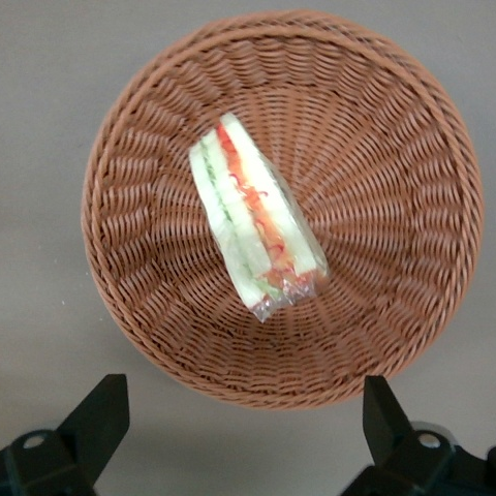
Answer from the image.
- Sideways and up-down adjustment to point the claw at the basket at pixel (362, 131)? (Unit: meters) Use signs: + is right and up.
= +0.079, +0.121
- Give me the depth of the basket. (Unit: meters)
= 0.316
